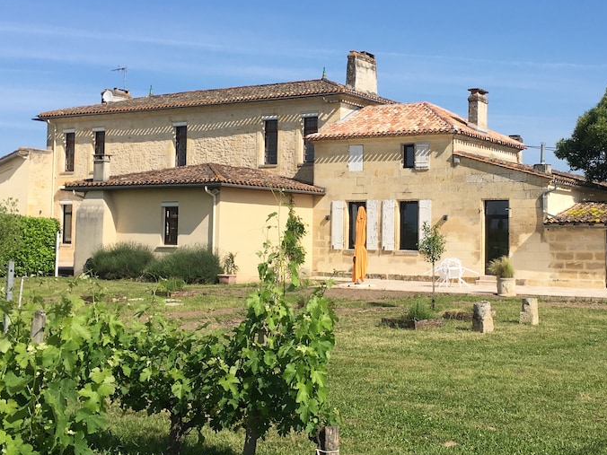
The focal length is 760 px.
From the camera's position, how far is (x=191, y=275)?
21770 millimetres

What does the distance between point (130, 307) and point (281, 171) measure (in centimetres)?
1421

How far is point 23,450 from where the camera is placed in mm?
3502

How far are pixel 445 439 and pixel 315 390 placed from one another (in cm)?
177

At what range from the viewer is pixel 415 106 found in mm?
24932

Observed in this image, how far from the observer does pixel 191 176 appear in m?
23.1

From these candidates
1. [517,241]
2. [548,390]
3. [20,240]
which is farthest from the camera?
[517,241]

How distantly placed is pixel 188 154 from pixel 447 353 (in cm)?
2073

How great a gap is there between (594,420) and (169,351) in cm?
361

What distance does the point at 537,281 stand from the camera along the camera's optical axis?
20975 mm

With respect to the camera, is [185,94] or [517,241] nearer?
[517,241]

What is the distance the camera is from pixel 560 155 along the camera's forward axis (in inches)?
1072

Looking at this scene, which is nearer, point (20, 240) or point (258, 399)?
point (258, 399)

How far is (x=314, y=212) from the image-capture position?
82.8ft

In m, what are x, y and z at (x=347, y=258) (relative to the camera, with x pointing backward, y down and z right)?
(-24.50, 1.00, 1.42)

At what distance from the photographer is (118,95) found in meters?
34.3

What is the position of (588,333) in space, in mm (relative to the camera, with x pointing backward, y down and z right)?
(-11848, 1684, 4524)

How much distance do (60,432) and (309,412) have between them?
139 centimetres

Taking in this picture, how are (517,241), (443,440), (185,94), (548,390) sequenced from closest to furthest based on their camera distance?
(443,440), (548,390), (517,241), (185,94)

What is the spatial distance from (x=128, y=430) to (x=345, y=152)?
19042 mm

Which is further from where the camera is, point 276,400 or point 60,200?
point 60,200

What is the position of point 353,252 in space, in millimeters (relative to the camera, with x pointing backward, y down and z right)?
(-24438, 798, 1616)

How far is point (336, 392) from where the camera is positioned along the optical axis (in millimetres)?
7389
